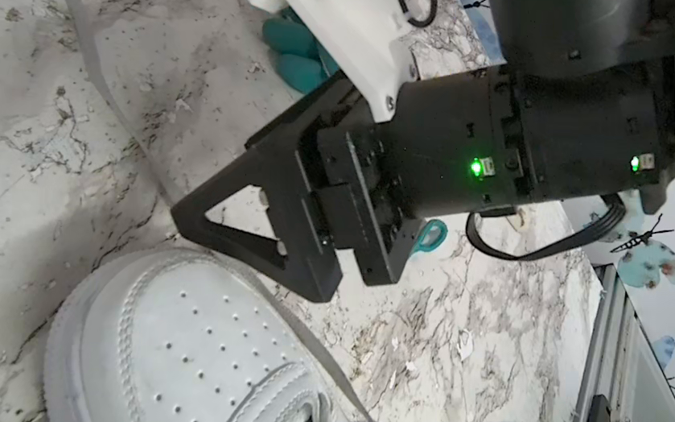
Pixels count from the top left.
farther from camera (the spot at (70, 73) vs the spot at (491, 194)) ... spot at (70, 73)
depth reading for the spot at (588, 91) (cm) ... 15.9
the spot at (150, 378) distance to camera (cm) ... 20.9
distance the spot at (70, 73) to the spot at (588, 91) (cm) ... 23.3
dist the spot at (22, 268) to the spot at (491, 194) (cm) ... 18.6
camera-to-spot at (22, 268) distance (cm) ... 24.2
